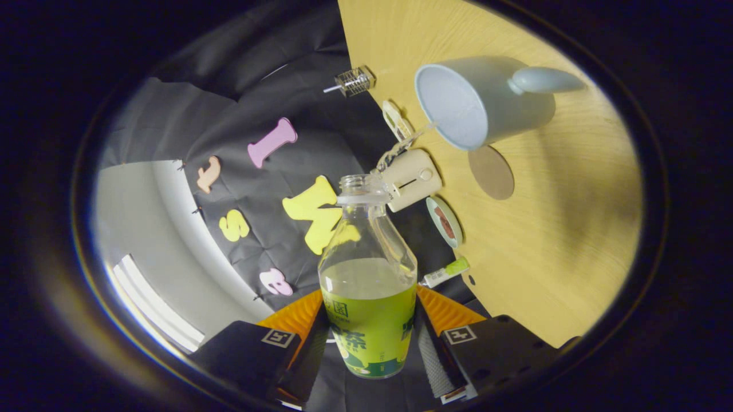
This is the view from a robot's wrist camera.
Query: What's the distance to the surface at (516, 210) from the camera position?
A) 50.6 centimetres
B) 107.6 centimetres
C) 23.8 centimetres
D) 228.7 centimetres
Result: C)
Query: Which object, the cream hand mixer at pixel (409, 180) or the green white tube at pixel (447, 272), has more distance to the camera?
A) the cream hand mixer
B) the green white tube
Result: B)
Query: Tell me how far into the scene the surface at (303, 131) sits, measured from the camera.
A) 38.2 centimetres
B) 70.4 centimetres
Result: B)
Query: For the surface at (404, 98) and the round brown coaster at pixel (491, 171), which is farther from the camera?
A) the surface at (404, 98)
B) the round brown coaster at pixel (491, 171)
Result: A)
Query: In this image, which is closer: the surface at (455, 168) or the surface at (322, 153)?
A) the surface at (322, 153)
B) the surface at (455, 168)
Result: B)
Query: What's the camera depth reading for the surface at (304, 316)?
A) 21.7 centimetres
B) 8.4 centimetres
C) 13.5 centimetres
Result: B)
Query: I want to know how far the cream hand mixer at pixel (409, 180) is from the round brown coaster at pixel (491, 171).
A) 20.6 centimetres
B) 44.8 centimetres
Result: A)
